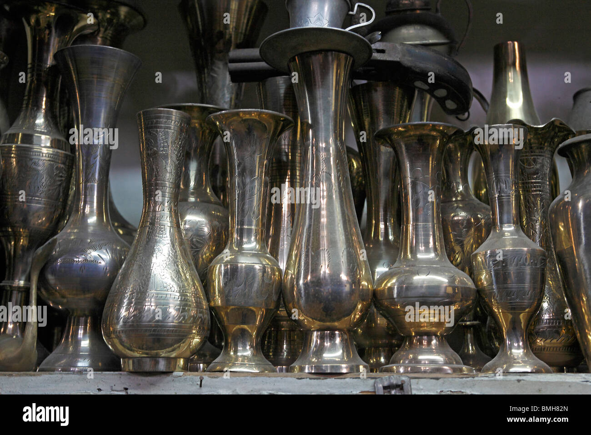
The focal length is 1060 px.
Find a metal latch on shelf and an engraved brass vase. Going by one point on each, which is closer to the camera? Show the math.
Metal latch on shelf: at (393, 385), depth ≈ 76.9 cm
Engraved brass vase: at (90, 215), depth ≈ 89.0 cm
Compare the depths: 76.9 < 89.0
Answer: metal latch on shelf
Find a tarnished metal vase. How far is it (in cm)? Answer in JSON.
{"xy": [157, 261], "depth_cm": 82.0}
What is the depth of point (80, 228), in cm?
87.9
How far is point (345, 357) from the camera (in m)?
0.81
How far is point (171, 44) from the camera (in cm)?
112.9
